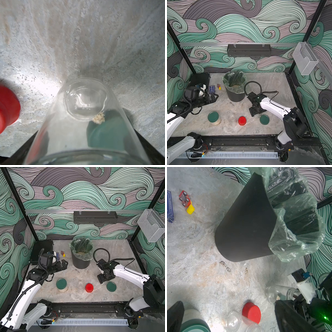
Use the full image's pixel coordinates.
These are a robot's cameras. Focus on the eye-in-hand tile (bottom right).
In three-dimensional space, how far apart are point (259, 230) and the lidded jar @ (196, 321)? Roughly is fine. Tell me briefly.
Around 21cm, point to point.
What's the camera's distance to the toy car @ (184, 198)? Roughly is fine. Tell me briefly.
It's 28cm away.
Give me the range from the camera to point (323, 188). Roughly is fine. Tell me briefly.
It's 69cm away.
